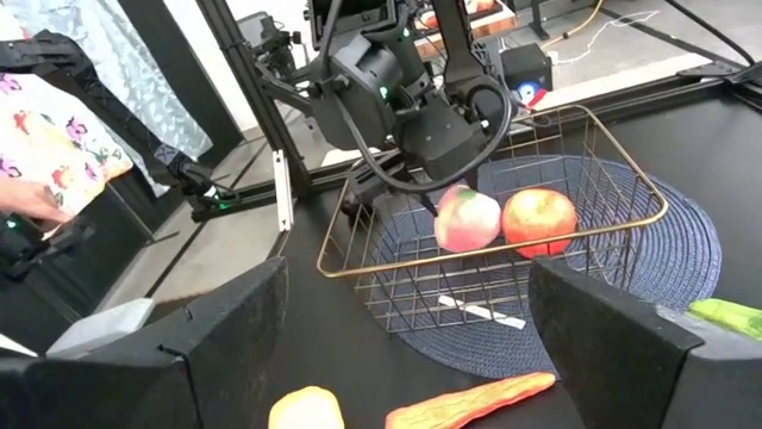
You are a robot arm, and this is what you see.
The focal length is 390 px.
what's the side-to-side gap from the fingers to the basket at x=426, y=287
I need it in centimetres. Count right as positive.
4.8
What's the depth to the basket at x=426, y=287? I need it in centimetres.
45.7
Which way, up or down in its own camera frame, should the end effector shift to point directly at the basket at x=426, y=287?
down
